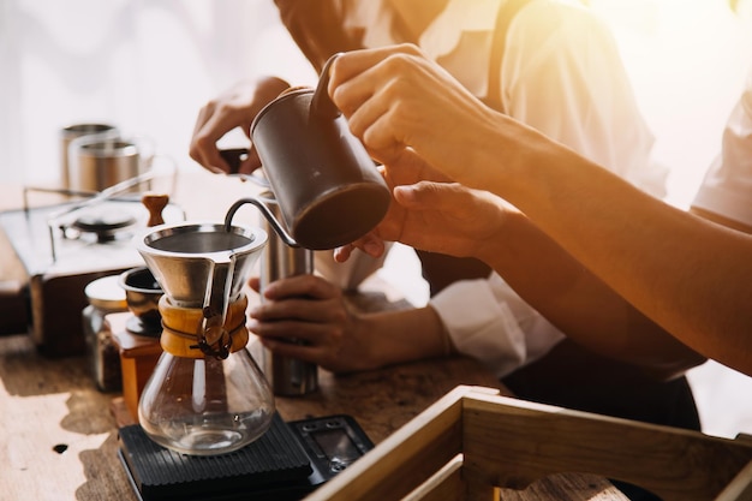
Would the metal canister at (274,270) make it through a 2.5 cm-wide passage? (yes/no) No
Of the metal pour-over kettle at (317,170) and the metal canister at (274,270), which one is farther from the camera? metal canister
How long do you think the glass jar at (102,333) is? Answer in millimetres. 112
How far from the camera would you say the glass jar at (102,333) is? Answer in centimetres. 146.0
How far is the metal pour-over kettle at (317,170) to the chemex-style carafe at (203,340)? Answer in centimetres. 19.4
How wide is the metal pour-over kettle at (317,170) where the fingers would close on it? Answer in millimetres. 81
